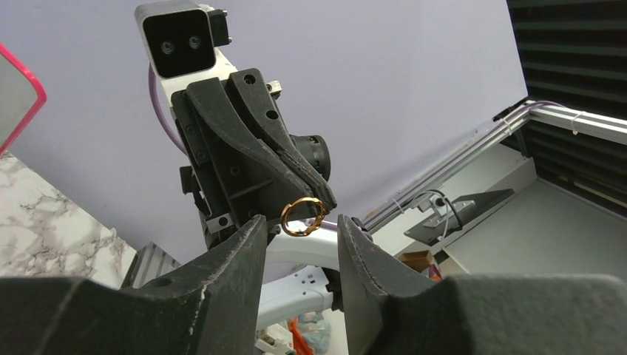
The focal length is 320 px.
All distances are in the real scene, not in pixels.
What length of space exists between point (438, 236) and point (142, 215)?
0.64 m

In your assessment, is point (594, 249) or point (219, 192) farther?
point (594, 249)

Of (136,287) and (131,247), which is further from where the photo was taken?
(131,247)

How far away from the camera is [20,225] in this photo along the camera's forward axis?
475 mm

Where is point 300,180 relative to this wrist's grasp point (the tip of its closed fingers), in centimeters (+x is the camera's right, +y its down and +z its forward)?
(-0.1, -1.9, 1.2)

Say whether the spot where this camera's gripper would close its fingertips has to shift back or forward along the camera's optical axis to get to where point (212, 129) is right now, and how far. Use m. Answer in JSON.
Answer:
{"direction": "forward", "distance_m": 0.041}

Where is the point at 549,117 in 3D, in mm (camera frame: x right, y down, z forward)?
(534, -147, 724)

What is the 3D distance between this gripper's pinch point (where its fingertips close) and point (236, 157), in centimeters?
8.3

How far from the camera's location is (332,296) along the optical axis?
48.6cm

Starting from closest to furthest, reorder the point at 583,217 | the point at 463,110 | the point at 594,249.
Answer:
the point at 463,110
the point at 594,249
the point at 583,217

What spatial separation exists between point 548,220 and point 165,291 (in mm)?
3362

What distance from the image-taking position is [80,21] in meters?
0.53

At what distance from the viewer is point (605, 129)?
614 mm

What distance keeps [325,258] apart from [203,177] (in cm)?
25.1

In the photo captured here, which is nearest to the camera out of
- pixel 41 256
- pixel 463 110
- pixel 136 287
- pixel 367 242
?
pixel 367 242

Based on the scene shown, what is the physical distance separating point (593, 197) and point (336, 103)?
298.3 centimetres

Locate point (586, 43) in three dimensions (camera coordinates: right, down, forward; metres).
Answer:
(1.569, -0.802, 1.838)

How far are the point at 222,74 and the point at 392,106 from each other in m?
0.54

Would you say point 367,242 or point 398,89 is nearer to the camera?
point 367,242

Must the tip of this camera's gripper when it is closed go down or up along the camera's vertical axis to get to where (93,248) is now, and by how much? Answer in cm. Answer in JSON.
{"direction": "down", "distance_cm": 10.3}

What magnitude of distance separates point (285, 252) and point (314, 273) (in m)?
0.14

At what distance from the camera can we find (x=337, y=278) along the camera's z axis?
1.647ft

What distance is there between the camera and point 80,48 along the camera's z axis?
21.34 inches

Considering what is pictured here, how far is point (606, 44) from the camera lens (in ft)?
5.75

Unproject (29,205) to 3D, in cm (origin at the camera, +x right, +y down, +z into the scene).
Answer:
(-46.2, 3.9, 50.8)

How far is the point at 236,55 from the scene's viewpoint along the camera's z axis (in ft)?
1.96

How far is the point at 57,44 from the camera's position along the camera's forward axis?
531mm
